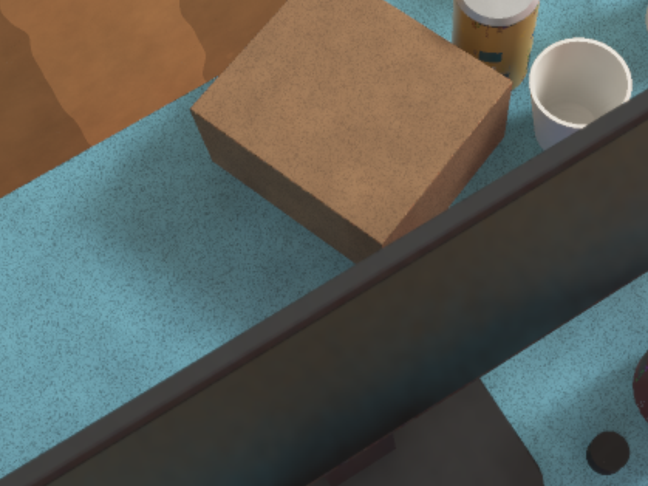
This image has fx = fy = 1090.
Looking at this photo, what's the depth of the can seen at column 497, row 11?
Close to 80.5 cm.

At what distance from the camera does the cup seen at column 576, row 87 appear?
88.5 cm from the camera.

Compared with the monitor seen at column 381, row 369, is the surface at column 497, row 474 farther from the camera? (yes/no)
Yes.

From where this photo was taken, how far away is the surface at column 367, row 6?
About 84.4 cm.

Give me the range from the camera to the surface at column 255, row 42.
Estimated at 84.2 cm.

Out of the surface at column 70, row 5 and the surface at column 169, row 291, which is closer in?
The surface at column 169, row 291 is nearer.

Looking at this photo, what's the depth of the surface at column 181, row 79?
124.5 cm or so.

